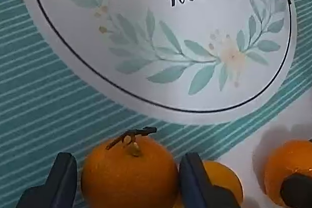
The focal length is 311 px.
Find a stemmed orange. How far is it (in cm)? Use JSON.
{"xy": [128, 179], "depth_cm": 10.6}
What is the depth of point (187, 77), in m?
0.16
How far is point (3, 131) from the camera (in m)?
0.13
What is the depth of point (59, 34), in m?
0.15
